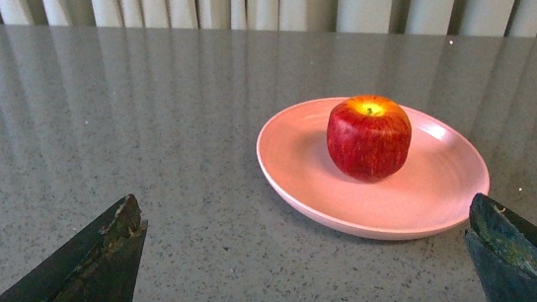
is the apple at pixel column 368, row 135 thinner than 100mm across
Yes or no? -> Yes
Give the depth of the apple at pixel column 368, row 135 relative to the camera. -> The camera is 12.2in from the apple at pixel column 368, row 135.
